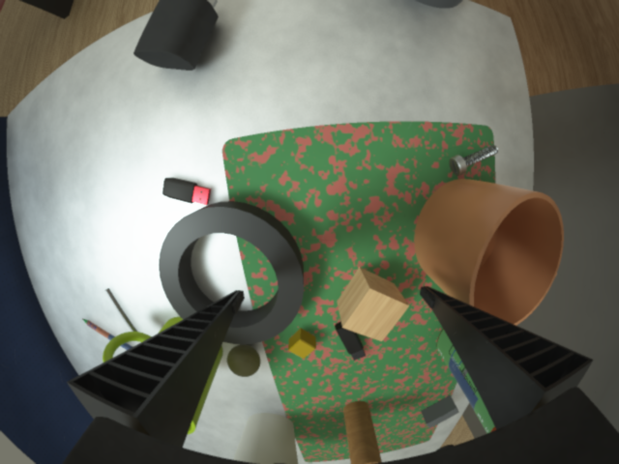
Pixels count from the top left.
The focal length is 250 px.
forward reach from the gripper tips to the bolt ... 3.3 cm
the ball/the USB stick at [350, 341] closer to jaws ... the USB stick
the roll of tape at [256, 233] left/right from fingers ... left 4.8 cm
the mug at [507, 258] depth from viewpoint ... 16.1 cm
TCP delta to the USB stick at [186, 190] ... left 10.5 cm, up 6.0 cm, forward 3.3 cm
